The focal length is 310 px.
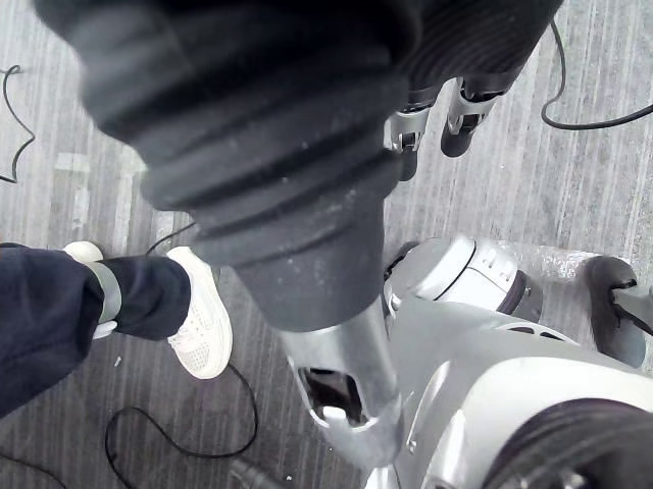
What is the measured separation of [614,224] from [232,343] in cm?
76.6

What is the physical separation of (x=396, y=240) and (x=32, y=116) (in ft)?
2.88

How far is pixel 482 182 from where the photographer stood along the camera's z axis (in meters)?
0.58

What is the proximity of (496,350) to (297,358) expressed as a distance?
84 millimetres

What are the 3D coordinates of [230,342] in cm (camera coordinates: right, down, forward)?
(-18.9, 18.3, 65.4)

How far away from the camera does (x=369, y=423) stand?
0.251ft

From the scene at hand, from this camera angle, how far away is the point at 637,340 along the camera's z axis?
54.4cm

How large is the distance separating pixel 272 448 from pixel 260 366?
0.580 feet

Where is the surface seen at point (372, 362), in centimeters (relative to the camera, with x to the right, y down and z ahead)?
(1.2, 2.4, 7.0)

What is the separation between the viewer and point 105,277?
1.458ft

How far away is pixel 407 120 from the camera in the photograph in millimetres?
150

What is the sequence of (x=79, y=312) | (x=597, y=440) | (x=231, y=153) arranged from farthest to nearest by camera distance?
(x=79, y=312) → (x=597, y=440) → (x=231, y=153)

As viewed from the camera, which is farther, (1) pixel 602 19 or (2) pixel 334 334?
(1) pixel 602 19

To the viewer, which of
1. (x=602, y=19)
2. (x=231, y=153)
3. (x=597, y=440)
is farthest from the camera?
(x=602, y=19)

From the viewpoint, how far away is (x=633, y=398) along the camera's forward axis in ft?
0.29

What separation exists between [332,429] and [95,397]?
86.2cm

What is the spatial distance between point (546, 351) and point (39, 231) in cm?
95.3

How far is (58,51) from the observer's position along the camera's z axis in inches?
27.24

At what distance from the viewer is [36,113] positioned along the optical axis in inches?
27.75

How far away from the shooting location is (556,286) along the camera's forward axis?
22.28 inches

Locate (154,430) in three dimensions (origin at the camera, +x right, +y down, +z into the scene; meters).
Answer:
(-0.368, 0.390, 0.688)

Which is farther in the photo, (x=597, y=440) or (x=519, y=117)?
(x=519, y=117)

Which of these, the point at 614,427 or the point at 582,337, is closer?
the point at 614,427
